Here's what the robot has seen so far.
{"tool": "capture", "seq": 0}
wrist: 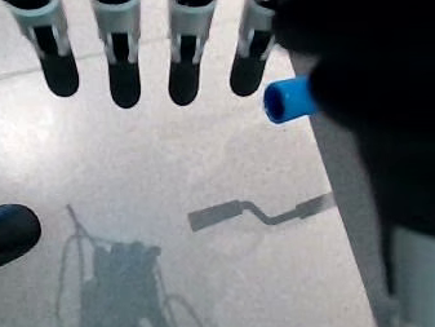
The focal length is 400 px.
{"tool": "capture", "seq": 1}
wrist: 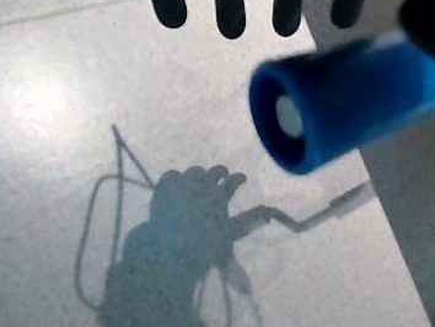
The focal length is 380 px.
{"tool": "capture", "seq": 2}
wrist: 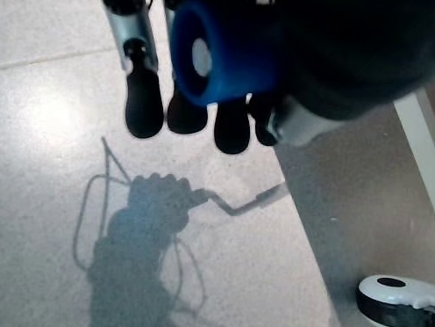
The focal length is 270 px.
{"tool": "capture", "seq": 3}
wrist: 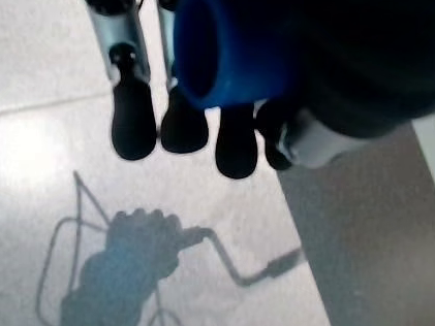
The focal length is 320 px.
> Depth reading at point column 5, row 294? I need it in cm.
Around 33.5 cm.
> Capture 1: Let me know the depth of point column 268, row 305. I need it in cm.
It's 44.0 cm away.
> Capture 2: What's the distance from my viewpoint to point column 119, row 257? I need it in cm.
38.1 cm, roughly.
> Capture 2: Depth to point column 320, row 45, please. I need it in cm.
6.4 cm.
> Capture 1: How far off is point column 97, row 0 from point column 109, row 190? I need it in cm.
That's roughly 20.6 cm.
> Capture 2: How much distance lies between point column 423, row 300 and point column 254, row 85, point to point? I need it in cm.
Roughly 47.5 cm.
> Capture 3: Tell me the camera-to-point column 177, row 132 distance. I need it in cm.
It's 12.5 cm away.
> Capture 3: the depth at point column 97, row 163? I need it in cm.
Approximately 41.9 cm.
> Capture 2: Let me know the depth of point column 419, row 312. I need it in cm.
Maybe 38.6 cm.
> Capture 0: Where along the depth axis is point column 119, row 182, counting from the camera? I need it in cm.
Estimated at 54.4 cm.
